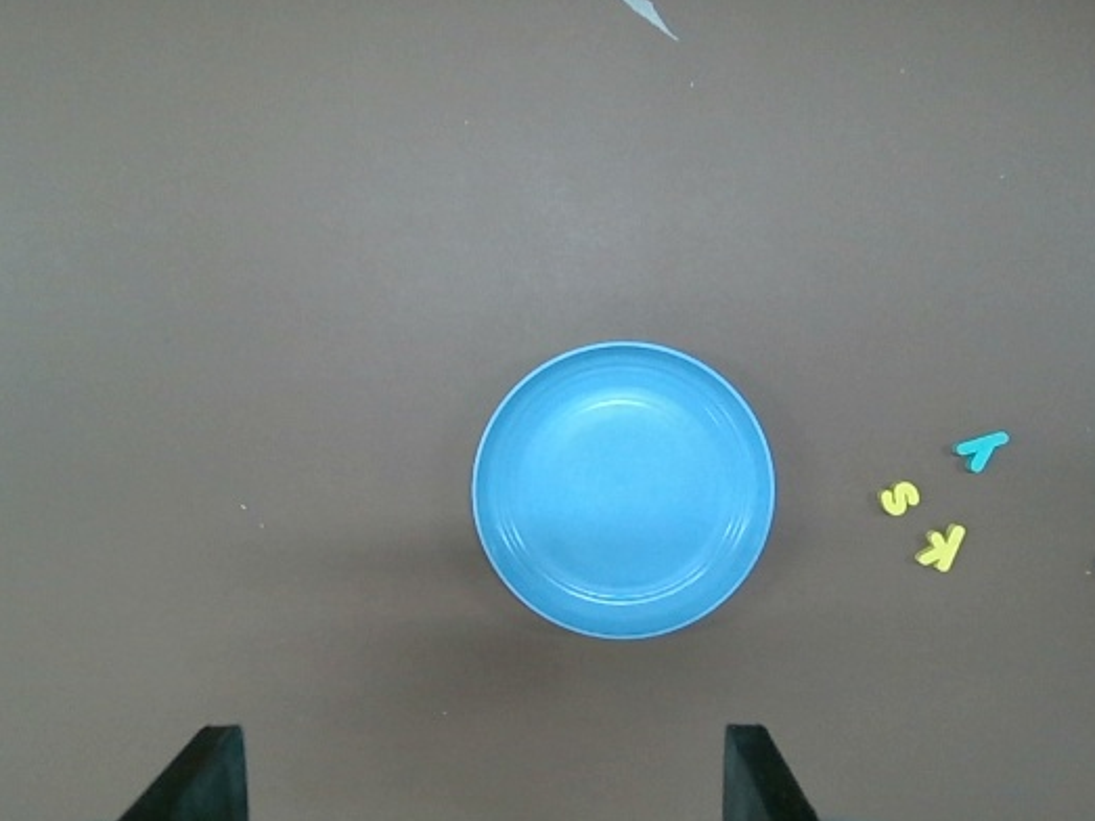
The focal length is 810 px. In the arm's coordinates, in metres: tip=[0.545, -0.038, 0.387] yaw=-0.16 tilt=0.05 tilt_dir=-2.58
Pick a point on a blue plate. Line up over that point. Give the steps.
Blue plate: pixel (622, 478)
Where the gripper would land: (546, 458)
Error right in the picture: about 0.052 m
Error up in the picture: about -0.015 m
Picture right, in the arm's axes = (cos(yaw), sin(yaw)) = (cos(-0.16), sin(-0.16)) = (0.987, -0.159)
Picture up, in the arm's axes = (-sin(yaw), cos(yaw)) = (0.159, 0.987)
Move = error right * picture right + error up * picture up = 0.052 * (0.987, -0.159) + (-0.015) * (0.159, 0.987) = (0.049, -0.023) m
New position = tip + move = (0.545, -0.038) + (0.049, -0.023) = (0.594, -0.061) m
Length of the move = sqrt(0.049^2 + (-0.023)^2) = 0.054 m
Lined up already (within 0.02 m)? 0.054 >= 0.02, so no
